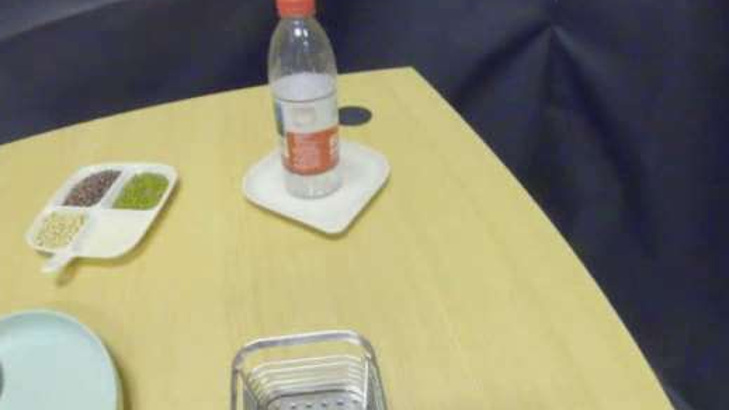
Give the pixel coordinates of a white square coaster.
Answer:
[358,181]

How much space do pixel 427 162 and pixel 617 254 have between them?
592 millimetres

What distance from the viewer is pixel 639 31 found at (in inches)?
24.83

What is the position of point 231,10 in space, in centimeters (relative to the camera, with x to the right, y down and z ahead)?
(-23.4, -41.8, 73.8)

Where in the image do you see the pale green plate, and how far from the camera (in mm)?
[44, 405], 255 mm

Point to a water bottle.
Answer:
[304,100]

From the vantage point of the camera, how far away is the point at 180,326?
0.340 metres

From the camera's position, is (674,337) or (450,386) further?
(674,337)

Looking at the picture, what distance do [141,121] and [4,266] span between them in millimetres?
352

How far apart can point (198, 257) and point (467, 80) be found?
75.6 centimetres

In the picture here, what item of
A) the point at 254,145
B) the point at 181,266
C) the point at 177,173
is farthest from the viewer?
the point at 254,145

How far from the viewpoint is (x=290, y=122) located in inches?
15.97

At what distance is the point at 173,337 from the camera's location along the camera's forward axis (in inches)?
12.98

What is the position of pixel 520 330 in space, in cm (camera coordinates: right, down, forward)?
(12.5, 11.0, 32.9)

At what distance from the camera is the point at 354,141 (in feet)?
1.853

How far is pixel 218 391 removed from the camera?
0.291 m

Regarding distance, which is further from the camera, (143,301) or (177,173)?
(177,173)

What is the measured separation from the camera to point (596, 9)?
0.704 meters

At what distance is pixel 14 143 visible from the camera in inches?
24.52
